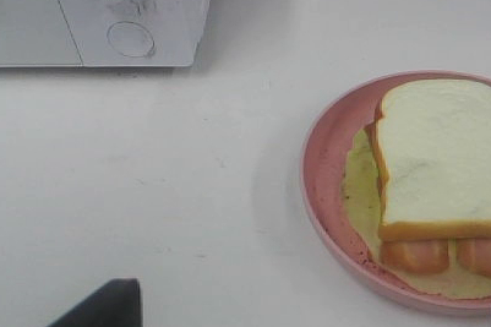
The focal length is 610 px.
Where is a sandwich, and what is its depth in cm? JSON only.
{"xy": [448, 202], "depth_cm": 38.6}
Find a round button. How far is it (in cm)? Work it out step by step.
Pixel: (130, 39)
Edges: (108, 39), (152, 39)
Apparent span = 152 - 108 = 44 px
Actual span: about 3.6 cm
Depth = focal length * actual span / apparent span = 610 * 3.6 / 44 = 49.9 cm
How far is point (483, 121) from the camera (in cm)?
43.2
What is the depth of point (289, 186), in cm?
46.0
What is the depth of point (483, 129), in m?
0.43
